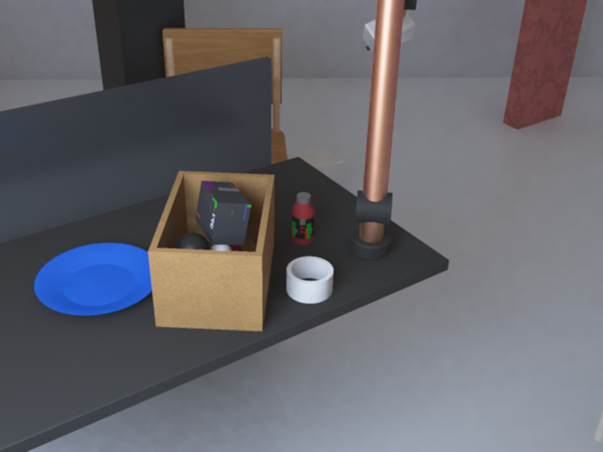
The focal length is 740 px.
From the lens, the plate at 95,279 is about 151 centimeters away.
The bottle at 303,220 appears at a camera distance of 160 centimeters.
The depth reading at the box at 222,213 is 139 centimeters.
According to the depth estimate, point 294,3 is 431 centimeters from the camera.
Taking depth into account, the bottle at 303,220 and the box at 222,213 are 26 centimeters apart.
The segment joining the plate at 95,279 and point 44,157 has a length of 41 centimeters.
